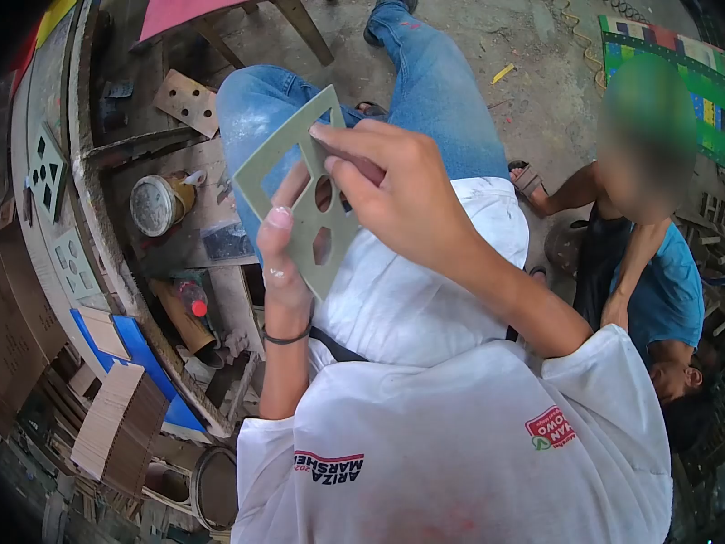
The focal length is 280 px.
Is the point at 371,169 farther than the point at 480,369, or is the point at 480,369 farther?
the point at 480,369

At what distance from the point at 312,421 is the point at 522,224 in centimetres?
34.2

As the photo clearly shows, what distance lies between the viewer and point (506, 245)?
0.30 m

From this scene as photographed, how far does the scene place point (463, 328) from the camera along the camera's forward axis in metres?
0.27

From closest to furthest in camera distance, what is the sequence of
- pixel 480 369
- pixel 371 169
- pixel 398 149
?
pixel 398 149
pixel 371 169
pixel 480 369

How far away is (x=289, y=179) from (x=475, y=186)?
209 millimetres

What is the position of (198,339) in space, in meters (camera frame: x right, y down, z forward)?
(-0.430, 0.170, 0.621)

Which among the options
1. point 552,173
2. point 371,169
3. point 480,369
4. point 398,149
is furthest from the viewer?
point 552,173

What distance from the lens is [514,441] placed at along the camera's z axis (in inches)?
6.41

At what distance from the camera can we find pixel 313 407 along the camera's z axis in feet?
0.89

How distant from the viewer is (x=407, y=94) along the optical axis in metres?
0.33

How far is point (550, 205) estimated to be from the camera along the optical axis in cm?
75.3

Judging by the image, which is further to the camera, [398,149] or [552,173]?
[552,173]

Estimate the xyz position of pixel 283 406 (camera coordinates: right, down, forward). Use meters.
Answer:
(-0.092, 0.152, 0.283)

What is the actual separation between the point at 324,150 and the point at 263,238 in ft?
0.27

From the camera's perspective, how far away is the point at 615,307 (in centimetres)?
42.6

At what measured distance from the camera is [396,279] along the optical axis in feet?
0.94

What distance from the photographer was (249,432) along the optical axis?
0.947 feet

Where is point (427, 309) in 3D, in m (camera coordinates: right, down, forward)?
(0.065, 0.037, 0.274)

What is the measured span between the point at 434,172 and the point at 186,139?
0.65 m

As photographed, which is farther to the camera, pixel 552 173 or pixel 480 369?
pixel 552 173

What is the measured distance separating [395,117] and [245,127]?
0.646ft

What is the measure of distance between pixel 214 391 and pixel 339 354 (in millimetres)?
813
